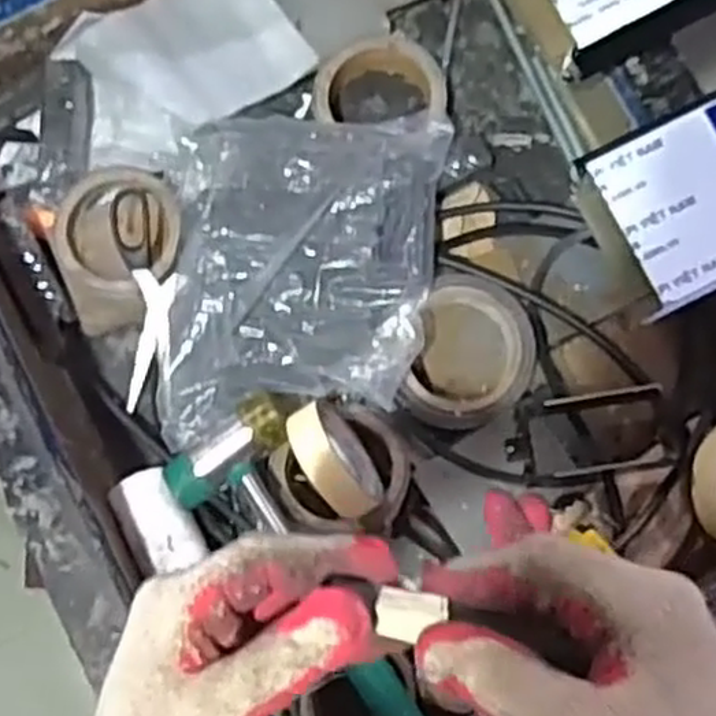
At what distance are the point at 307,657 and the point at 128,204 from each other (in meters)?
0.469

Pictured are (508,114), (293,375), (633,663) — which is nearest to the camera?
(633,663)

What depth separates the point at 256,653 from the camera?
0.346 m

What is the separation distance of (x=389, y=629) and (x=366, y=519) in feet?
1.009

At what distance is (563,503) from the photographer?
2.184 feet

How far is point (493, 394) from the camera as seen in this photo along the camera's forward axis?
0.679 meters

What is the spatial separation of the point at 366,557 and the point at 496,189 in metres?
0.443

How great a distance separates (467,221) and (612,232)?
0.159 m

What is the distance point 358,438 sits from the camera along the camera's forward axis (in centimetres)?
69.0

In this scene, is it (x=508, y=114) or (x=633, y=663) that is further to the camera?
(x=508, y=114)

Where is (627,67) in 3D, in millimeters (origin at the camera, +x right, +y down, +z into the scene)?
(182, -194, 652)

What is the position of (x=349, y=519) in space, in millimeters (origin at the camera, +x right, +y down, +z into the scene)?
(-5, 112, 652)

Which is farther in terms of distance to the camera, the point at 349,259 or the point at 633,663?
the point at 349,259

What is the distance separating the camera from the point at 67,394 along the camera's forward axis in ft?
2.390

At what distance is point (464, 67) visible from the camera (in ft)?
2.508

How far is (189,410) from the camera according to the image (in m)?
0.673

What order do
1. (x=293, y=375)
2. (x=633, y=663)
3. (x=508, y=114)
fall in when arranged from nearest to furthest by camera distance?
(x=633, y=663), (x=293, y=375), (x=508, y=114)

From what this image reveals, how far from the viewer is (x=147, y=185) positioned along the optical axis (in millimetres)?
728

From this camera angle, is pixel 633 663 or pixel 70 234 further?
pixel 70 234

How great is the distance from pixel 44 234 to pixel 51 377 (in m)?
0.108

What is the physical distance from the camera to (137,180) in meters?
0.729

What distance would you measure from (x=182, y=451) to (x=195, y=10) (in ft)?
1.124

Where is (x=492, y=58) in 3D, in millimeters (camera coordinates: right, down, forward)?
(106, -235, 766)
